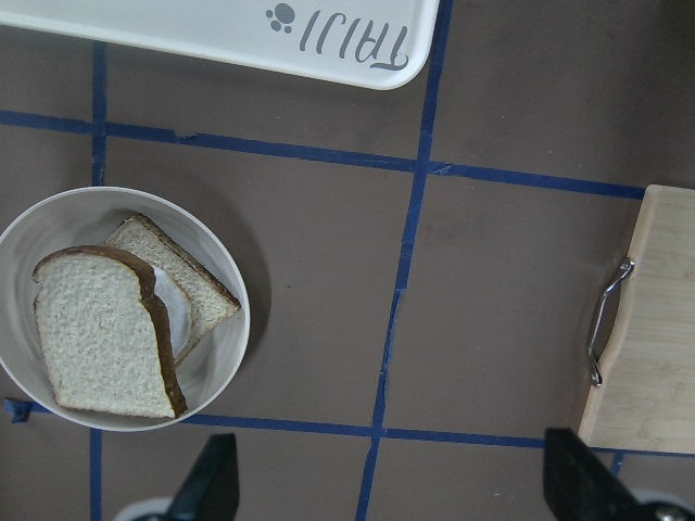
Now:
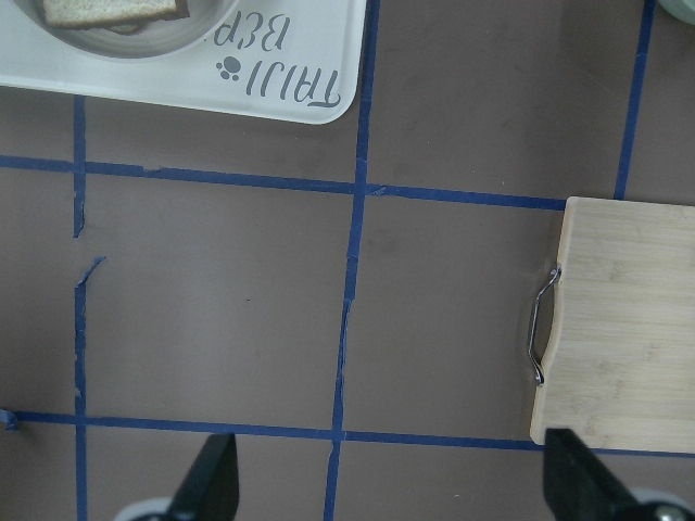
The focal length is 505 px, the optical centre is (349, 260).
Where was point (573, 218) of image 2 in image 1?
[654, 209]
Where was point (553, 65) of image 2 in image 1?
[648, 35]
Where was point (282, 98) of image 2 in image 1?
[341, 56]
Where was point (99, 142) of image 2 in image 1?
[123, 100]
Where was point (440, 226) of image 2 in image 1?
[506, 212]
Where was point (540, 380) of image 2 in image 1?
[597, 381]
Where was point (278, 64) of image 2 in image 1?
[339, 16]
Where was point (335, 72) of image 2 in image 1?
[404, 28]
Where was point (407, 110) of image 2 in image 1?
[482, 78]
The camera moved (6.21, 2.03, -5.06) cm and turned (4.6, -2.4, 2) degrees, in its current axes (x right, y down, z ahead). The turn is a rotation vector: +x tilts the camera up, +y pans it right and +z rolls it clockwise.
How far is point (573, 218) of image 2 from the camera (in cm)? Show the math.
In image 1: (654, 209)
Lens distortion: small
With the camera's turn undone = (654, 209) rotated by (-4.6, 2.4, -2) degrees = (680, 238)
Parallax in x = 680 - 573 = 107 px
Pixels from centre = 680 - 349 = 331 px
Depth = (focal length · move right - pixels from centre · move ahead) / parallax = (505 · 6.21 - 331 · (-5.06)) / 107 = (3136.05 - (-1674.86)) / 107 = 4810.91 / 107 = 45.0 cm
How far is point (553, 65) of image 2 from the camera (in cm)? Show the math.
In image 1: (648, 35)
Lens distortion: small
With the camera's turn undone = (648, 35) rotated by (-4.6, 2.4, -2) degrees = (659, 67)
Parallax in x = 659 - 553 = 106 px
Pixels from centre = 659 - 349 = 310 px
Depth = (focal length · move right - pixels from centre · move ahead) / parallax = (505 · 6.21 - 310 · (-5.06)) / 106 = (3136.05 - (-1568.6)) / 106 = 4704.65 / 106 = 44.4 cm
